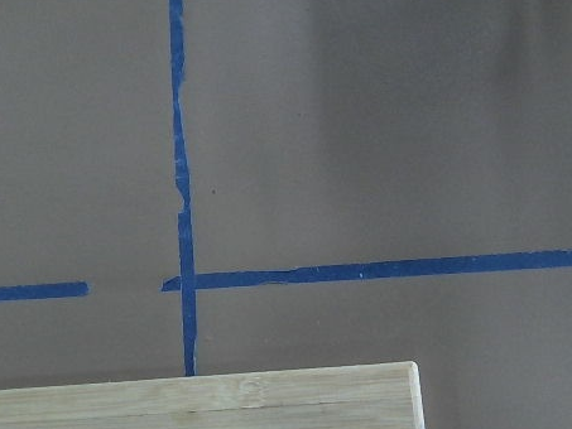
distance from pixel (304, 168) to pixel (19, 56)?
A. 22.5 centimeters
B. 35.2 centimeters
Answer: A. 22.5 centimeters
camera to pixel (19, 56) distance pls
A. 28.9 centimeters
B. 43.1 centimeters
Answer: B. 43.1 centimeters
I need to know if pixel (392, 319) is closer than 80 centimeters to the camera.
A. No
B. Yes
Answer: B. Yes
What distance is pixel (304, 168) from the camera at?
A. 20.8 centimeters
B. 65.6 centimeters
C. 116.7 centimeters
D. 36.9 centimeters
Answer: D. 36.9 centimeters
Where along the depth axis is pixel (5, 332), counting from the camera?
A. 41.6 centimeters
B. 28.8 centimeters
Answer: A. 41.6 centimeters
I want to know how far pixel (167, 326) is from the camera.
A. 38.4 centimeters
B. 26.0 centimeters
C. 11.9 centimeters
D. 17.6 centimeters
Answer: A. 38.4 centimeters
